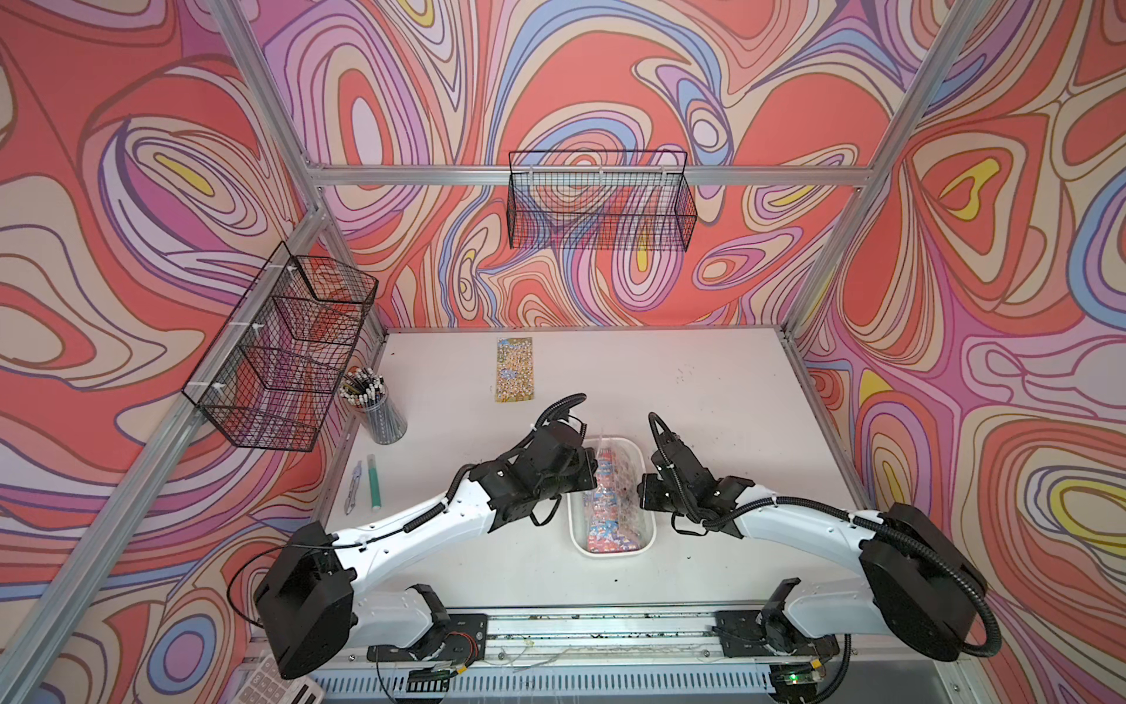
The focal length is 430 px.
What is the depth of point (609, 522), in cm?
84.4
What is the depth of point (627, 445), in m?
0.93
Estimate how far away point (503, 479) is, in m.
0.58
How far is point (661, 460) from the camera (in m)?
0.68
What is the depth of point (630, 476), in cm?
90.3
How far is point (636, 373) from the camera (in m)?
1.13
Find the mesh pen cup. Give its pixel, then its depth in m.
(386, 429), 0.960 m
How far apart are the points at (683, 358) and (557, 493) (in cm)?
64.5
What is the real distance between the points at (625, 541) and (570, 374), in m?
0.45
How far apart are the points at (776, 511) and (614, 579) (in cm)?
37.6
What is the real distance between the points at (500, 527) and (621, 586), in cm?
35.6
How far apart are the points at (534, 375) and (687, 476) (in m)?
0.55
